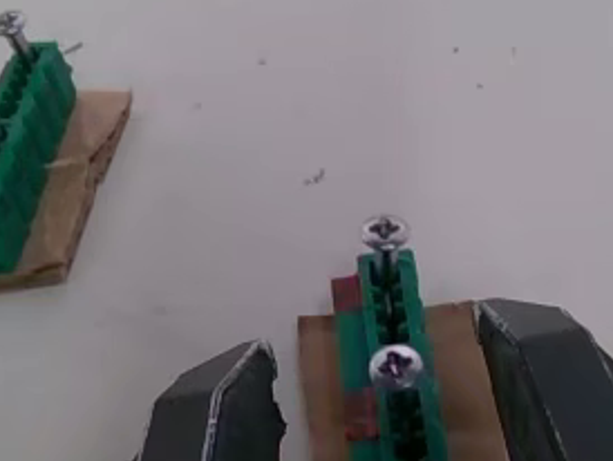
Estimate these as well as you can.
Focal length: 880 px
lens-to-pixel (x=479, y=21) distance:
6.8 inches
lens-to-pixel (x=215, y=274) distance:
5.4 inches
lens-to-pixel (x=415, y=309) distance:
4.2 inches
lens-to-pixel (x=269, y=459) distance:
3.6 inches
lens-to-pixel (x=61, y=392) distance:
4.9 inches
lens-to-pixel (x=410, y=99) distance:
6.3 inches
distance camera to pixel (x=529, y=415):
2.9 inches
